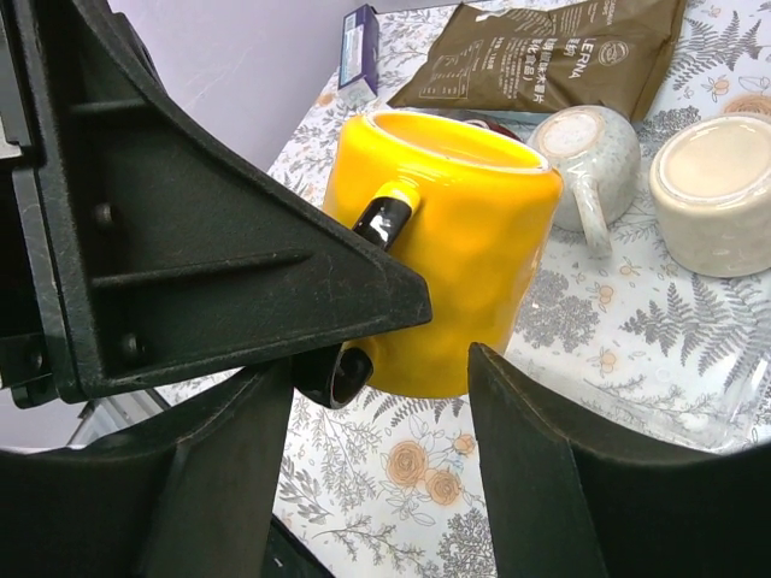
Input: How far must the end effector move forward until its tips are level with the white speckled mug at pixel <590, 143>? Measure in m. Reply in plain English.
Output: The forward distance from the fingertips along the approach axis to the white speckled mug at pixel <590, 143> is 0.24 metres.
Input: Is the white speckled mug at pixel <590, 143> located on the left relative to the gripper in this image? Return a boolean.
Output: false
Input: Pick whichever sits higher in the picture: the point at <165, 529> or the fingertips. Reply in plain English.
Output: The fingertips are higher in the picture.
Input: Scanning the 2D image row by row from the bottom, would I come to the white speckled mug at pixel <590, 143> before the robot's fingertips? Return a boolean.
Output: False.
